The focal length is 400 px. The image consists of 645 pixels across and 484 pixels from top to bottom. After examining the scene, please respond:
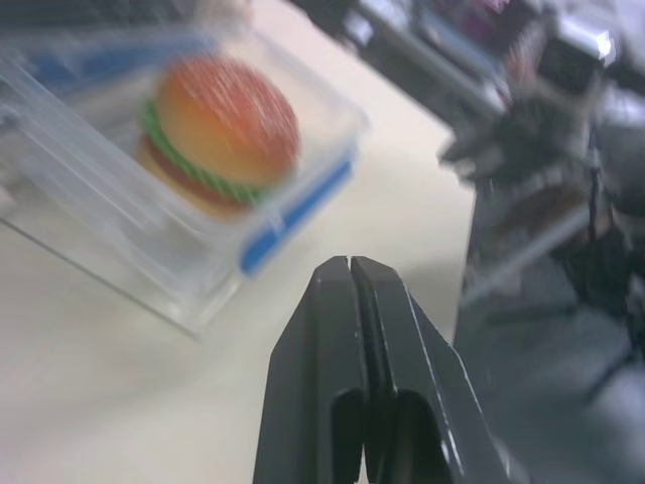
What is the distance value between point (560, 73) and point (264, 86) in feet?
0.57

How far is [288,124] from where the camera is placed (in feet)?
0.77

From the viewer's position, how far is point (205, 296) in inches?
8.86

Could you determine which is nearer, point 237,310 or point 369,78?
point 237,310

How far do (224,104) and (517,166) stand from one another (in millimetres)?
200

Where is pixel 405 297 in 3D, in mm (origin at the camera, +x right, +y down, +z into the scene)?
(15, 10, 73)

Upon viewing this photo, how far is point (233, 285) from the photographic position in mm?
237

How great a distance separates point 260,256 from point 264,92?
9.6 cm

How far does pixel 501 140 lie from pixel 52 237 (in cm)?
27.8

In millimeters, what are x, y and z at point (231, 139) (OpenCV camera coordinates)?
(-48, -55, 210)

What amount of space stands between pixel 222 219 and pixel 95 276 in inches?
2.84

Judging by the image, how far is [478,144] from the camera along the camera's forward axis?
27.8cm

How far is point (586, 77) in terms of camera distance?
0.747 feet

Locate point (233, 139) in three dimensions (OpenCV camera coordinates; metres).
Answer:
(-0.047, -0.055, 0.209)

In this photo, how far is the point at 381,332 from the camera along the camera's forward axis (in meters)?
0.07

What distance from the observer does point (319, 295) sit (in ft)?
0.24

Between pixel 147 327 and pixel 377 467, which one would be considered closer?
pixel 377 467

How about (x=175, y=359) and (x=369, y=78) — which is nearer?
(x=175, y=359)

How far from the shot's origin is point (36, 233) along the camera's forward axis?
20.1 cm

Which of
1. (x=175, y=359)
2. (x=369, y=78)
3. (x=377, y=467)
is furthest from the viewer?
(x=369, y=78)

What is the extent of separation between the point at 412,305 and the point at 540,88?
0.23 metres

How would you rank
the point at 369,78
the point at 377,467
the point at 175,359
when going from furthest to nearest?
1. the point at 369,78
2. the point at 175,359
3. the point at 377,467

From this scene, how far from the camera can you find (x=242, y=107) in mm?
213
